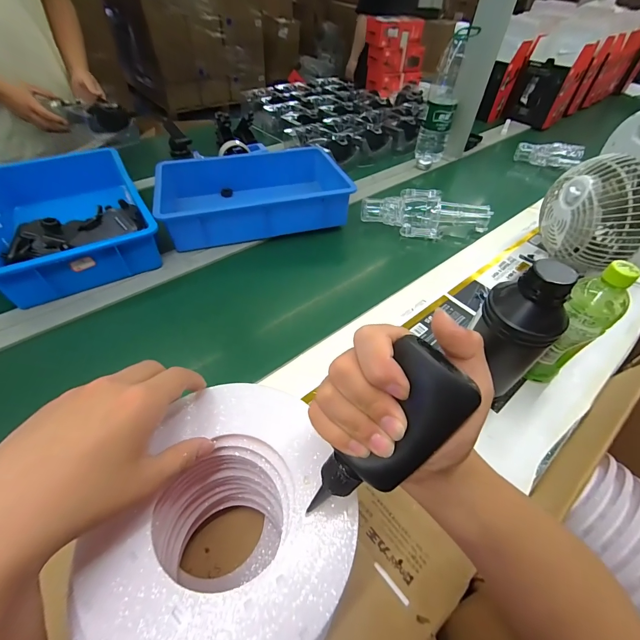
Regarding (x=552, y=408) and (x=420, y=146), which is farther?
(x=420, y=146)

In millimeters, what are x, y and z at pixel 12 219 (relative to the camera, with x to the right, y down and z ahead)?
(-709, -231, 744)

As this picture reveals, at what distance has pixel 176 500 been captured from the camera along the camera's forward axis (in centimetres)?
27.9

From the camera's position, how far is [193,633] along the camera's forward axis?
197 mm

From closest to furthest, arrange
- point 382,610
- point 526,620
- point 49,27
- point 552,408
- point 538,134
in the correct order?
point 526,620 → point 382,610 → point 552,408 → point 49,27 → point 538,134

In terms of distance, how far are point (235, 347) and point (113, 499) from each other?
20.55 inches

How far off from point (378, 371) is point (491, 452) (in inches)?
14.29

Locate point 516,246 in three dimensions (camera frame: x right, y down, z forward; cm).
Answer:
(45.1, -16.9, 74.0)

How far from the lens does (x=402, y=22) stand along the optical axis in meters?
1.307

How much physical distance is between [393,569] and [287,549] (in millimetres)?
187

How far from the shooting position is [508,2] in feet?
2.556

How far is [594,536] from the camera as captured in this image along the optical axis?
382 millimetres

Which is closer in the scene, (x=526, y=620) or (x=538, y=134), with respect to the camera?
(x=526, y=620)

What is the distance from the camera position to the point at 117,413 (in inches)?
7.60

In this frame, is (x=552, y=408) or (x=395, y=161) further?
(x=395, y=161)

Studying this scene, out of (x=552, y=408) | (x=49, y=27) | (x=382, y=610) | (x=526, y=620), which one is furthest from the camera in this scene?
(x=49, y=27)

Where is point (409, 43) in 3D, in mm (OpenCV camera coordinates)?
(376, -1162, 1355)

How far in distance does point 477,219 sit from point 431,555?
0.695 m

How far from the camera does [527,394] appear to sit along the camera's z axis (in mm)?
492

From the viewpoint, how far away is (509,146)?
1232 millimetres

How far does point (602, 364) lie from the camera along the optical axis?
53.1 centimetres

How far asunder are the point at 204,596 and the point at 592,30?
6.140ft

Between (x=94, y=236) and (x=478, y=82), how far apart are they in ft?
3.443
